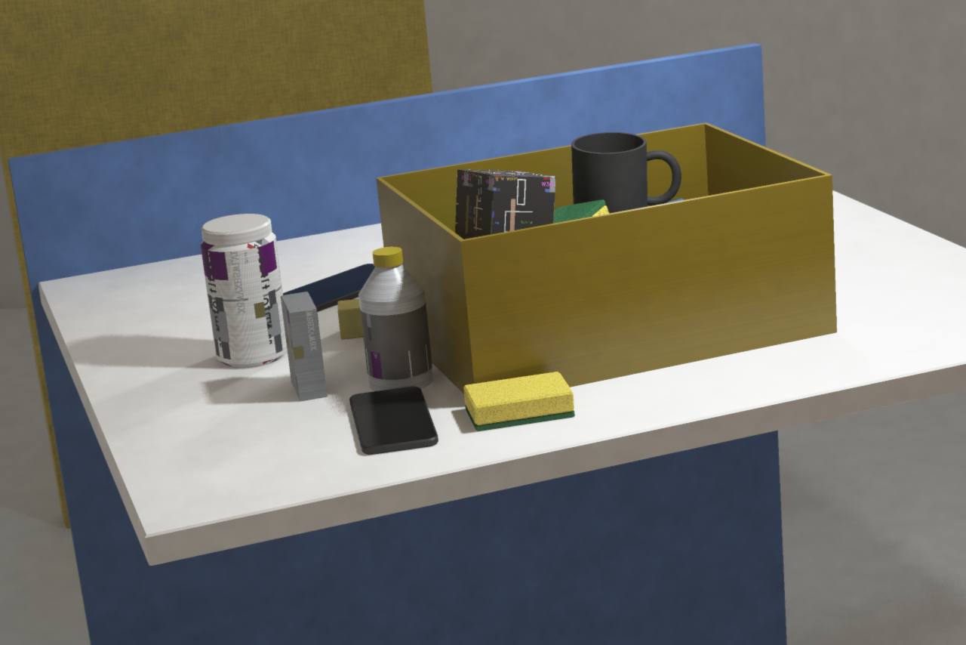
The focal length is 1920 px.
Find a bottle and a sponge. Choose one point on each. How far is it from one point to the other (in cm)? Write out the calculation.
Bottle: pixel (395, 325), depth ≈ 192.7 cm
Sponge: pixel (518, 401), depth ≈ 183.0 cm
Gap across the image ≈ 14.2 cm
Depth gap = 192.7 - 183.0 = 9.7 cm
Total distance = sqrt(gap across the image^2 + depth gap^2) = sqrt(14.2^2 + 9.7^2) = 17.2 cm
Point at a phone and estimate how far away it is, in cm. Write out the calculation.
Location: (392, 421)
Edges: (356, 425), (430, 414)
Apparent size = sqrt((430 - 356)^2 + (425 - 414)^2) = 75 px
Actual size ≈ 7.3 cm
Distance = focal length * actual size / apparent size = 1920 * 7.3 / 75 = 186.9 cm
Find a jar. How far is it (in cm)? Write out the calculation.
Location: (244, 289)
Edges: (234, 214), (254, 366)
Apparent size = sqrt((254 - 234)^2 + (366 - 214)^2) = 153 px
Actual size ≈ 16.4 cm
Distance = focal length * actual size / apparent size = 1920 * 16.4 / 153 = 205.8 cm
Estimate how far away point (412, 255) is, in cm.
202.6
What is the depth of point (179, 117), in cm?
377.6
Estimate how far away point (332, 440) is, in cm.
184.3
